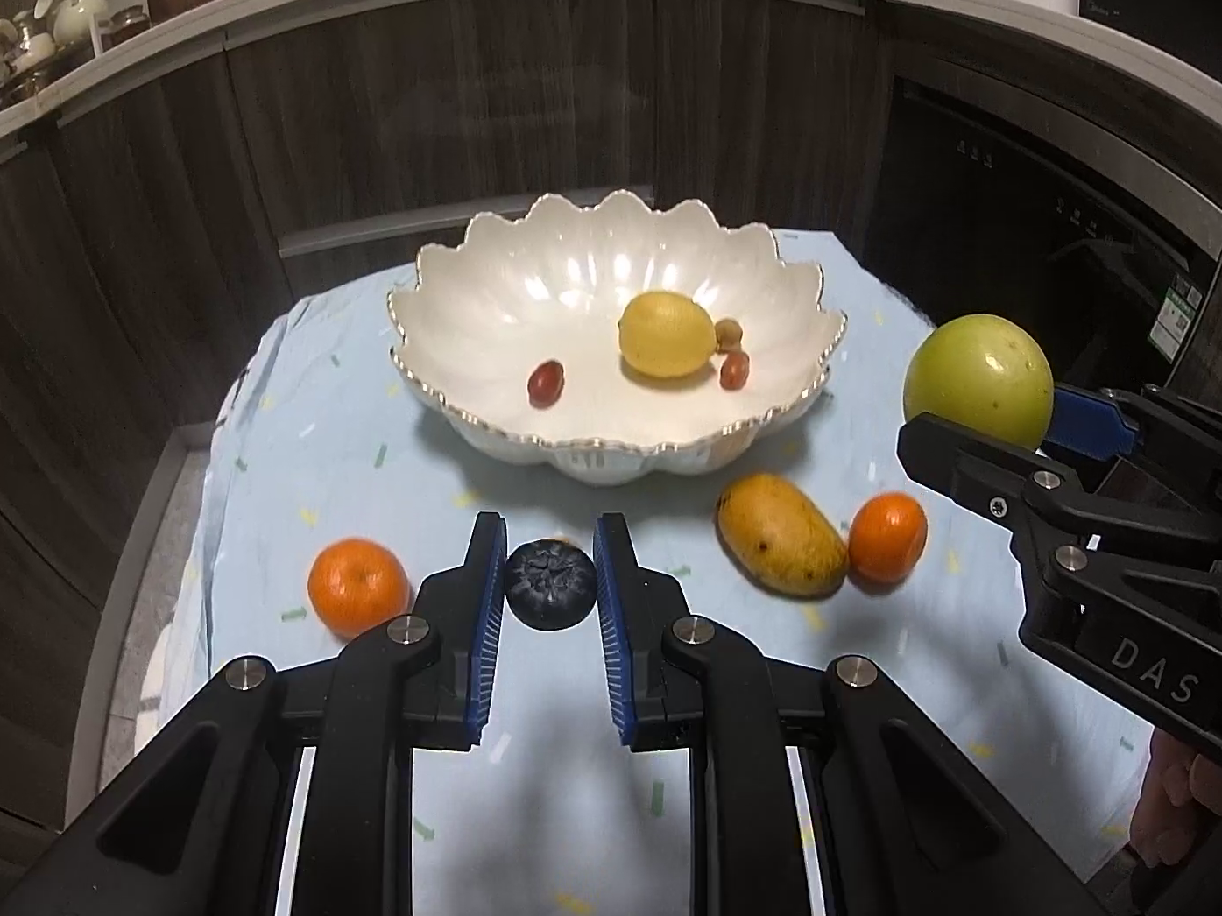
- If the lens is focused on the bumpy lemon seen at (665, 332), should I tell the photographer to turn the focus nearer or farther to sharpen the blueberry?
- Nearer
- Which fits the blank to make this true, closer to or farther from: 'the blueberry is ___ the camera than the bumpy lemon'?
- Closer to
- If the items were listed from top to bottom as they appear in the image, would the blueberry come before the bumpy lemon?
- No
